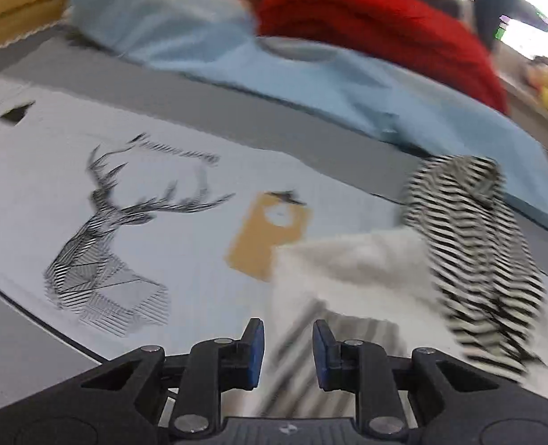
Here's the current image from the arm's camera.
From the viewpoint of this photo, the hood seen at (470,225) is 41.0 centimeters away.
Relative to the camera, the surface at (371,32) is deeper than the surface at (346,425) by 46.6 centimeters.
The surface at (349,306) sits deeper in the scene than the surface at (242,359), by 20.0 centimeters.
